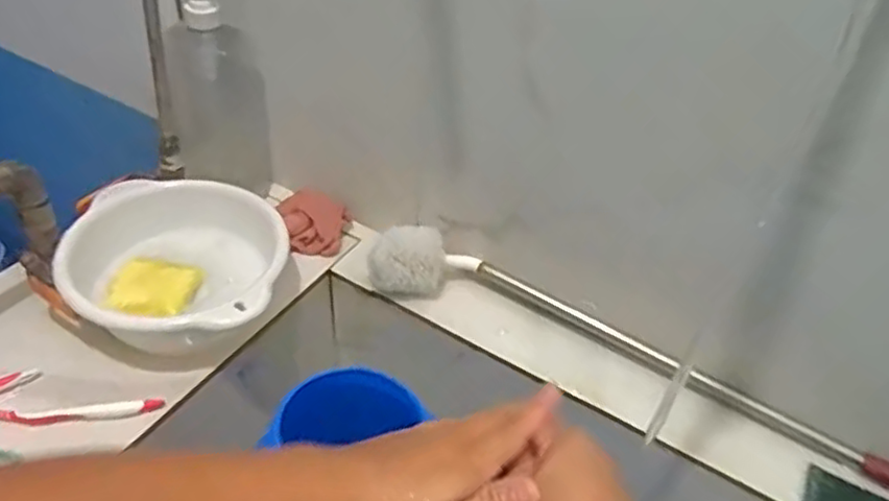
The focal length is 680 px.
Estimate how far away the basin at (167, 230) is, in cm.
67.2
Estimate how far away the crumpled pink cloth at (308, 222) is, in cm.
79.2
